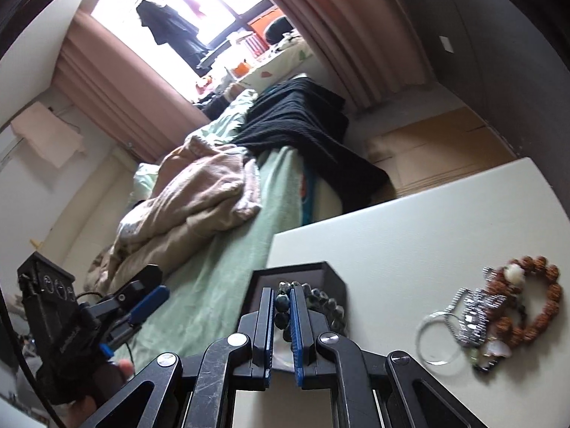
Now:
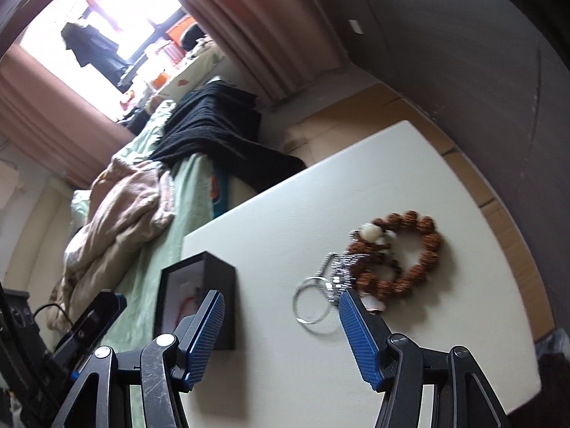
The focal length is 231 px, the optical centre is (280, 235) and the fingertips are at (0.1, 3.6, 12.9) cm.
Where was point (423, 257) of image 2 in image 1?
[548, 306]
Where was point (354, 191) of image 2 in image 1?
[480, 224]
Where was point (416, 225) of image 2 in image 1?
[546, 273]
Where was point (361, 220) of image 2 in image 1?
[492, 257]
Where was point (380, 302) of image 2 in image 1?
[507, 348]
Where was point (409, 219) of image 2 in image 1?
[541, 265]
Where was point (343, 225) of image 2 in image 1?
[474, 258]
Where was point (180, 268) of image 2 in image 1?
[278, 273]
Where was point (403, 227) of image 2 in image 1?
[533, 272]
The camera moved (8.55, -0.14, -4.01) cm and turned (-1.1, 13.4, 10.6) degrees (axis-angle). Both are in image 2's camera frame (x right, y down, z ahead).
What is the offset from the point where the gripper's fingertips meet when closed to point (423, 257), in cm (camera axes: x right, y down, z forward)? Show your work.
In image 1: (548, 306)
Lens distortion: too large to triangulate
Estimated depth ~ 17.3 cm
Right of the camera ~ 12.5 cm
Down from the camera ~ 1.9 cm
From the fingertips = (right, down, depth) - fingertips = (12.5, 1.9, 17.3) - (0.1, 3.6, 12.9) = (12.4, -1.7, 4.4) cm
Would closing now pinch that exact spot? no
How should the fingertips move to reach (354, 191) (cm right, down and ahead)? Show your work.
In image 1: (480, 224)
Lens distortion: too large to triangulate
Estimated depth ~ 26.2 cm
Right of the camera ~ 8.8 cm
Down from the camera ~ -5.3 cm
From the fingertips = (right, down, depth) - fingertips = (8.8, -5.3, 26.2) - (0.1, 3.6, 12.9) = (8.7, -8.9, 13.3) cm
Would closing now pinch that exact spot? no
